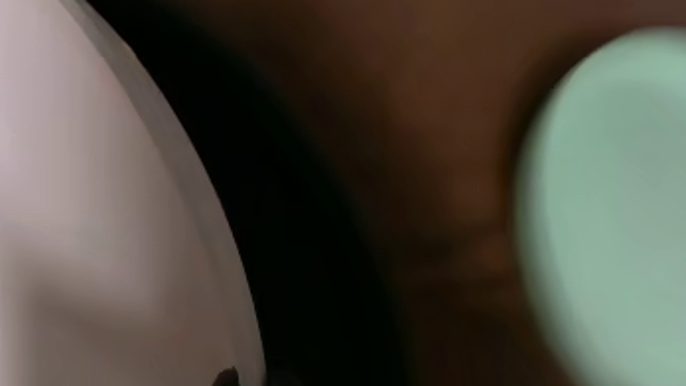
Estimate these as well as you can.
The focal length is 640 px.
What's the z-distance of pixel column 172, row 258 from the camera (centimetres)? 9.9 cm.
What's the z-distance of pixel column 371, row 107 from the camera (centimetres)? 28.1 cm.
What's the z-distance of pixel column 377, row 272 from the camera (centimetres)? 26.2 cm.
What's the z-distance of pixel column 387, row 205 from the camera (centimetres)? 27.3 cm.
What's the z-distance of pixel column 627, row 258 from the camera (centimetres)? 31.3 cm.
What's the z-distance of pixel column 483, row 34 from the camera (centimetres)? 31.8 cm.
What is the distance between the camera and pixel column 448, row 282 (centimetres)? 27.6 cm.
If I drew a straight line from pixel column 483, row 34 to pixel column 172, row 258, how long would it be (centimetres)? 25.2 cm.
